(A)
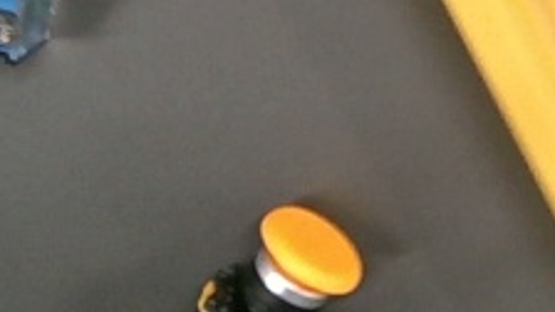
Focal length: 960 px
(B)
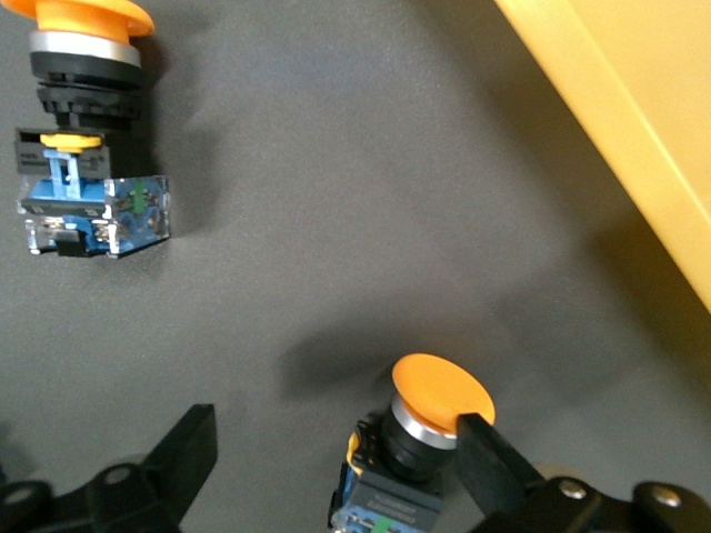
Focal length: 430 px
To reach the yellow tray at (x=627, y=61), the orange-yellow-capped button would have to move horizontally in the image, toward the right.
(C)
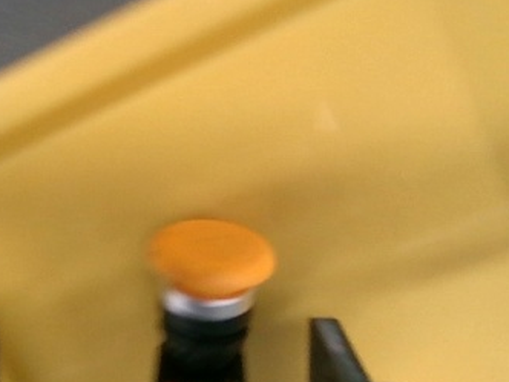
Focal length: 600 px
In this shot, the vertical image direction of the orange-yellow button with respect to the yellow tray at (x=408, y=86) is down.
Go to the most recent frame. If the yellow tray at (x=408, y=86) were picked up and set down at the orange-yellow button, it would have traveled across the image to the left.
